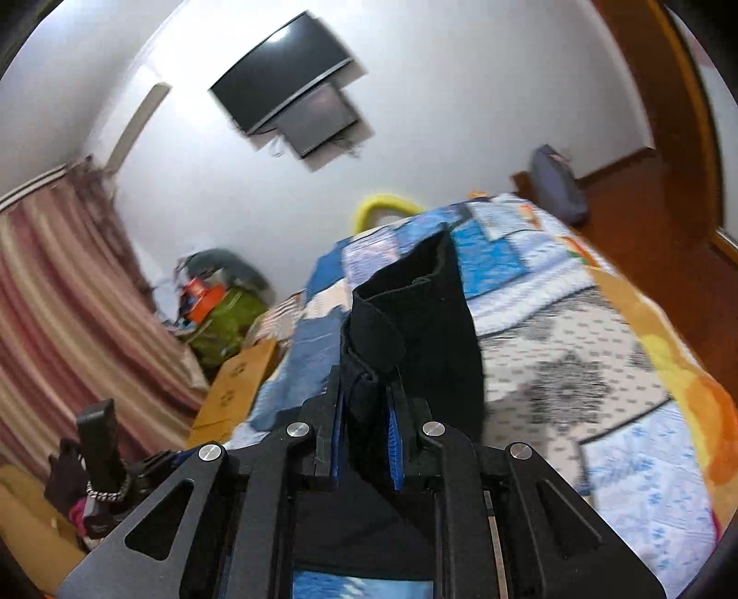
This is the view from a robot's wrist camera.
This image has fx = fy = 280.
> What is the depth value of point <254, 372>? No need to be exact. Use a full sentence.
The range from the camera to point <254, 372> is 3 ft.
> How far is point <254, 187> to point <254, 372>? No need to be exact. Use a full sentence.
The straight-line distance between point <254, 187> and point <254, 372> is 4 ft.
> Distance of point <167, 376> from the lens? No need to be exact. Use a full sentence.
The distance between the camera and point <167, 376> comes out to 5 ft.
> What's the range from the camera to point <180, 429>? No need to be exact. Use a full sentence.
Point <180, 429> lies at roughly 4 ft from the camera.
> Please report the distance between the lens and point <254, 187>. No need to be exact. Use a full sentence.
Relative to the camera, point <254, 187> sits at a depth of 5 ft.
